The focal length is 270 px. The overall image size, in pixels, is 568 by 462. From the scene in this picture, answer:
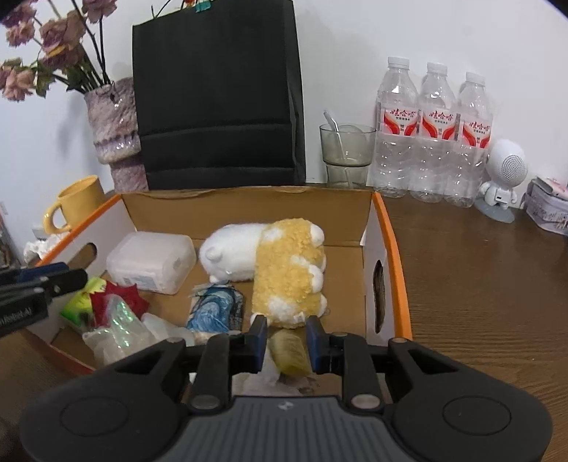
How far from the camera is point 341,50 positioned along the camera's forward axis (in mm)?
362

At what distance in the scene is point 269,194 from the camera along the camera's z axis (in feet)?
0.952

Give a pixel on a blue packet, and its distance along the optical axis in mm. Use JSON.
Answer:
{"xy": [215, 310], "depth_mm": 205}

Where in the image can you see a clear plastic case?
(151, 260)

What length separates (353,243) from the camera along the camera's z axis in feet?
0.996

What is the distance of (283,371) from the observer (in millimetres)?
160

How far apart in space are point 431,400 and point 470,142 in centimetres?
41.7

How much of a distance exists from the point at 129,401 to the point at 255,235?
20.5 cm

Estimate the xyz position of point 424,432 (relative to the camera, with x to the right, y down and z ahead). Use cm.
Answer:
(2.8, 3.9, 3.8)

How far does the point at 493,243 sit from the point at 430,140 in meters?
0.177

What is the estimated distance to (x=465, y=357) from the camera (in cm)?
17.1

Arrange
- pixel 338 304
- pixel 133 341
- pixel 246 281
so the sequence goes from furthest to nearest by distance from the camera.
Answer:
pixel 246 281, pixel 338 304, pixel 133 341

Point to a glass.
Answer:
(347, 154)

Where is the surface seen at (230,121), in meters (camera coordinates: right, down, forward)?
(-0.074, -0.152, 0.351)

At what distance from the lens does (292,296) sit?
7.54 inches

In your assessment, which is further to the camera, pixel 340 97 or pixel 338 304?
pixel 340 97

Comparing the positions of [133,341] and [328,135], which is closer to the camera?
[133,341]

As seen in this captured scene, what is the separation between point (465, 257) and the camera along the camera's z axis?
28.1 cm

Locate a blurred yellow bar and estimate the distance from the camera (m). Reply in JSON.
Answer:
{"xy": [288, 352], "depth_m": 0.167}

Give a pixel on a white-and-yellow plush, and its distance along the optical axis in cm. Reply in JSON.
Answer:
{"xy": [283, 264], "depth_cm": 20.6}

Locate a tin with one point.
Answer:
[550, 213]

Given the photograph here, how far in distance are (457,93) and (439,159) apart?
12.6 centimetres

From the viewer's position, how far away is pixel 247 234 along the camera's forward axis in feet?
0.819
